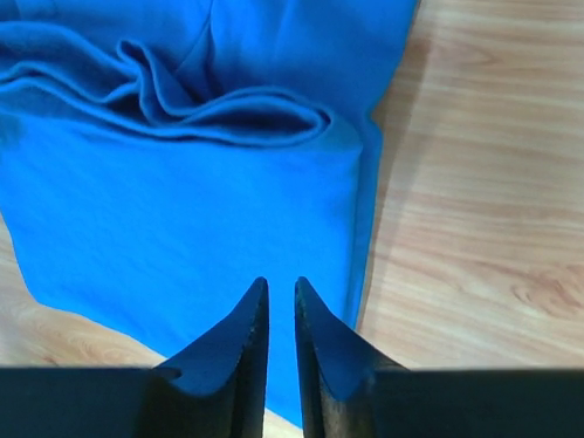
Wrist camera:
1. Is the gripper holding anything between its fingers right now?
No, there is nothing gripped between its fingers.
2. closest to cam between pixel <6, 210> and pixel <275, 237>? Answer in a sentence.
Of pixel <6, 210> and pixel <275, 237>, the camera is closer to pixel <275, 237>.
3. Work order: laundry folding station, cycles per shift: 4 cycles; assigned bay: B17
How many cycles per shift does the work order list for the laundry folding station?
4 cycles
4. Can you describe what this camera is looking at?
A piece of bright blue fabric lies on a light wood-grain surface, partly folded over with wrinkles near the top left. The dark jaws of a gripper reach in from the bottom of the view.
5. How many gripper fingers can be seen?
Two fingers
